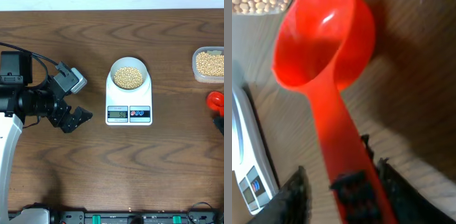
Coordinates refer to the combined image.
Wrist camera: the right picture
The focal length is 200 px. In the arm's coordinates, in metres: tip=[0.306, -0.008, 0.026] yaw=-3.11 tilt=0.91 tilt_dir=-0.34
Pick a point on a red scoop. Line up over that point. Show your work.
Red scoop: at (325, 43)
Where the gripper would land: (390, 162)
Offset right in the picture ~ -0.039 m
Offset up in the picture ~ 0.072 m
Picture right, in the arm's axes = (cos(yaw), sin(yaw)) = (cos(-3.11), sin(-3.11)) = (-1.000, -0.032)
Picture up, in the arm's axes = (-sin(yaw), cos(yaw)) = (0.032, -1.000)
Move = offset right * picture right + offset up * picture up = -0.039 * (-1.000, -0.032) + 0.072 * (0.032, -1.000) = (0.041, -0.071) m
Target = tip + move = (0.306, -0.008) + (0.041, -0.071) = (0.347, -0.079) m
Length of the move = sqrt(0.041**2 + (-0.071)**2) = 0.082 m
Lined up before the move (within 0.02 m)? 0.082 >= 0.02, so no
